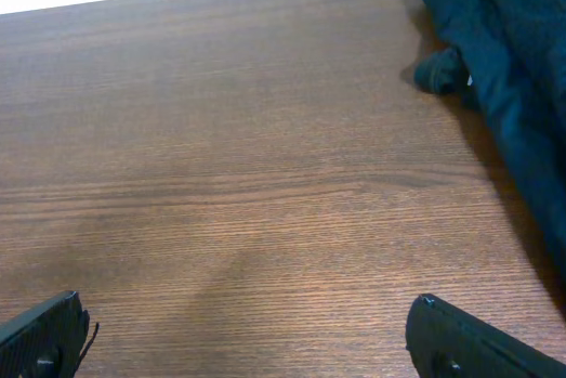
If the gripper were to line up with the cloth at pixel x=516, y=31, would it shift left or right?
Right
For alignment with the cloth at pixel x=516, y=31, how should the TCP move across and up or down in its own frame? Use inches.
Right: 8.3 inches, then up: 2.6 inches
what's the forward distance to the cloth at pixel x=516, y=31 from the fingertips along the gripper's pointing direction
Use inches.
9.0 inches
